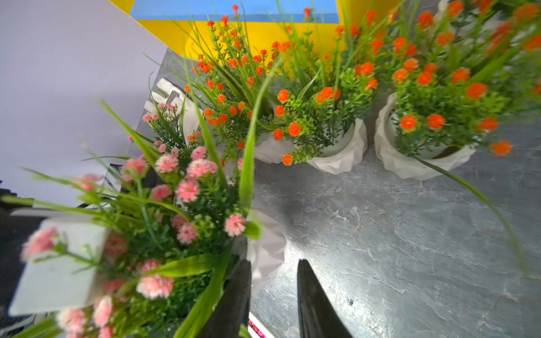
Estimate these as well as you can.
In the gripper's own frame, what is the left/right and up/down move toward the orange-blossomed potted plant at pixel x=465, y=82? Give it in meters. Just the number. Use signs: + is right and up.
[+0.12, +0.08]
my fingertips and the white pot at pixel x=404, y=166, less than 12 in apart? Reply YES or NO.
YES
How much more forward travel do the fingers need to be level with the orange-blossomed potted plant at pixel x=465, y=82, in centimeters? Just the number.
6
